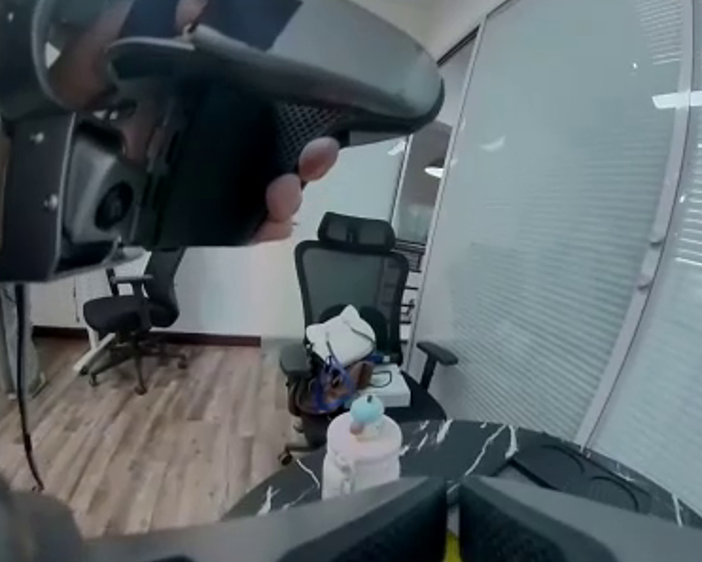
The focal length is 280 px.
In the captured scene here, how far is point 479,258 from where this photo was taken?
1.016m

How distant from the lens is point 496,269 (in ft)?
2.964

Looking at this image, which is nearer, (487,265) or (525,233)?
(525,233)

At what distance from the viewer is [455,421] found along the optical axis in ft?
1.636

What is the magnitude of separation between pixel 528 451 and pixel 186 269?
248.1cm

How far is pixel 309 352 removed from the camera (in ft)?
3.615

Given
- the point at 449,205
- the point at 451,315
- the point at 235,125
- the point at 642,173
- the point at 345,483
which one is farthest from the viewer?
the point at 449,205

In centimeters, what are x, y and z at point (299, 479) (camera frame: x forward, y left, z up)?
(35.3, 8.8, -26.9)

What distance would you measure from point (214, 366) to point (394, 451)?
214.9 centimetres

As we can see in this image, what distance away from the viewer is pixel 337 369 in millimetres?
1030

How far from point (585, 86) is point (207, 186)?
3.333ft

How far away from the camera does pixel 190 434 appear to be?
1349mm

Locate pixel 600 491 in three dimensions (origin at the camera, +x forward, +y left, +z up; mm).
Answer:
(210, -311, -274)

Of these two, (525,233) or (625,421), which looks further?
(525,233)

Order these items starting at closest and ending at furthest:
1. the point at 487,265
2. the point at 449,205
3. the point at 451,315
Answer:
the point at 487,265 < the point at 451,315 < the point at 449,205

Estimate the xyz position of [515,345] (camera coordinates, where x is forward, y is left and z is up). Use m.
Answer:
(0.760, -0.501, -0.191)

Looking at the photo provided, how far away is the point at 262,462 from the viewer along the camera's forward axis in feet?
3.929

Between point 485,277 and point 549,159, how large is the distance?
0.459 m

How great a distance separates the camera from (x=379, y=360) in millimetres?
1181

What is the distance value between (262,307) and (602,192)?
2281 millimetres

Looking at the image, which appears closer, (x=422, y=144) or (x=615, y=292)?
(x=615, y=292)

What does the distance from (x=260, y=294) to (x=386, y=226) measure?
1.323 meters

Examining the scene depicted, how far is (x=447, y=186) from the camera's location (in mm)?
1351
